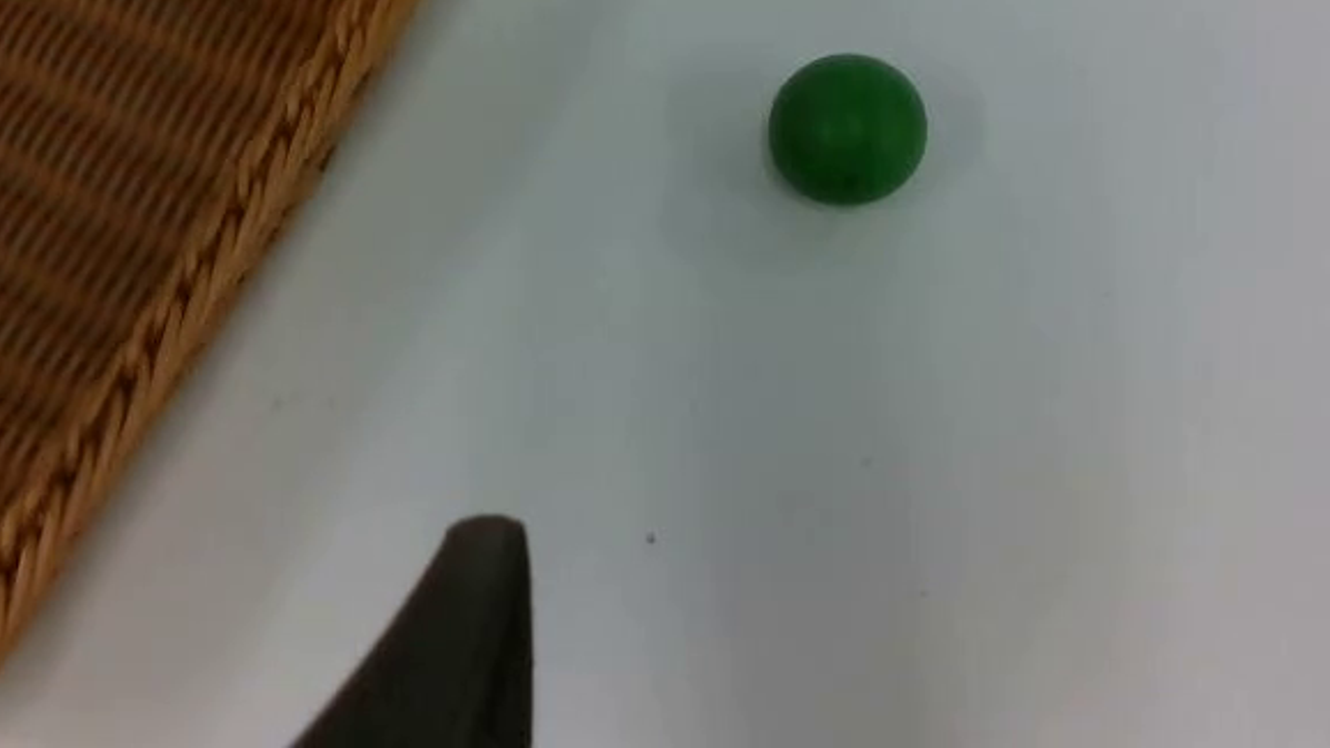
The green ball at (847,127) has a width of 45 mm.
